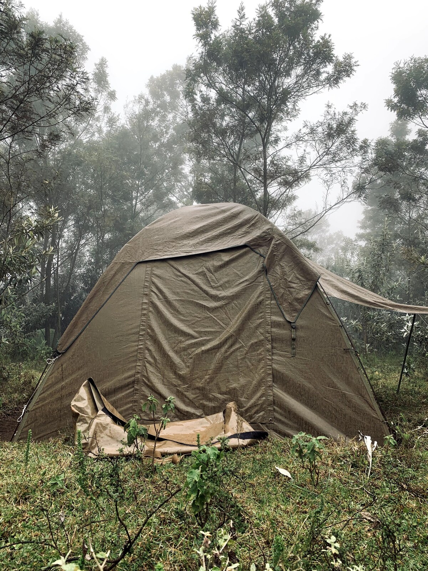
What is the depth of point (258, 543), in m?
1.239
